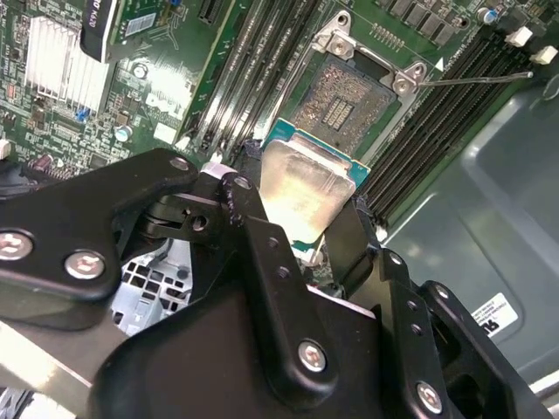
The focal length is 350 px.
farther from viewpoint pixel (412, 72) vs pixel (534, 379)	pixel (412, 72)
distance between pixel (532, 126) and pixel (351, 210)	5.5 inches
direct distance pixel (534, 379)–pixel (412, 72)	6.6 inches
